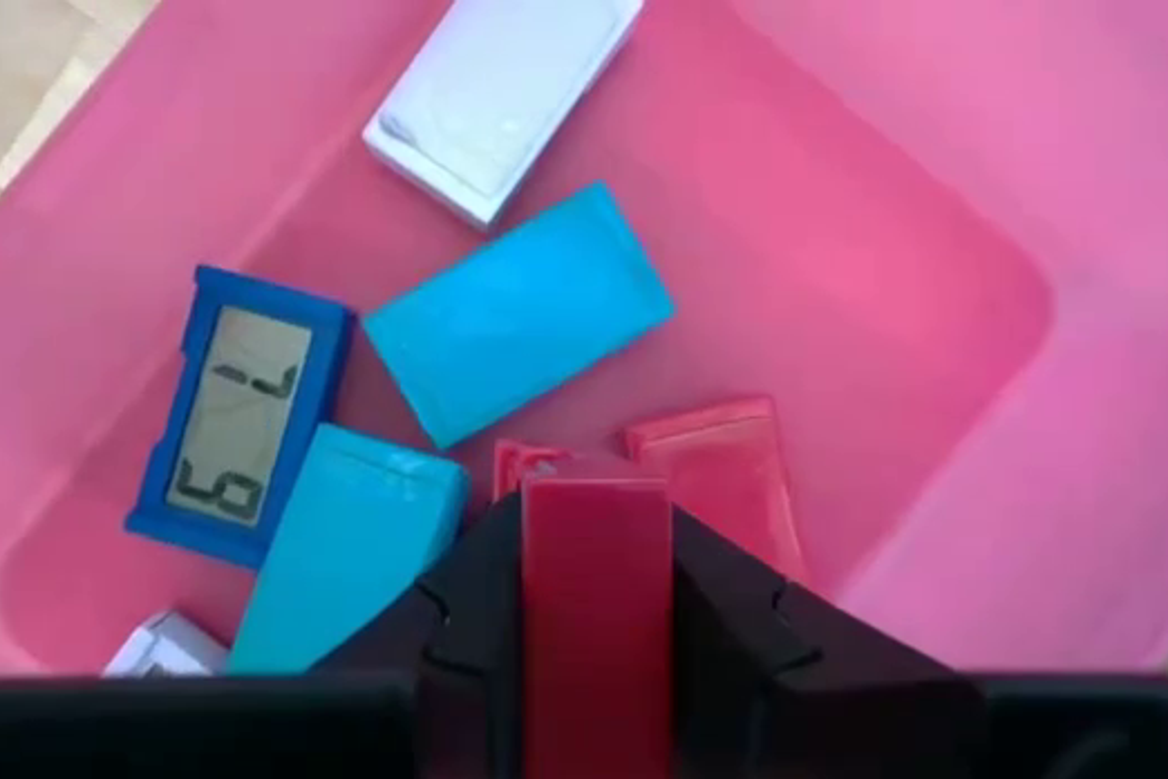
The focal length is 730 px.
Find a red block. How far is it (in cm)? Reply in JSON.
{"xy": [594, 594], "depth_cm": 8.1}
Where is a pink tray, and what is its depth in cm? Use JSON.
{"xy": [880, 292], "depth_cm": 17.9}
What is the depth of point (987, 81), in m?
0.175
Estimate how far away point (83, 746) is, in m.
0.035
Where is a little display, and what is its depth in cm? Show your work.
Pixel: (238, 419)
Edges: (204, 554), (279, 287)
Apparent size = √((279 - 204)² + (554 - 287)²) = 277 px
Physical size ≈ 6.2 cm
Depth = focal length · physical size / apparent size = 730 · 6.2 / 277 = 16.3 cm
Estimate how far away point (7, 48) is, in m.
0.176
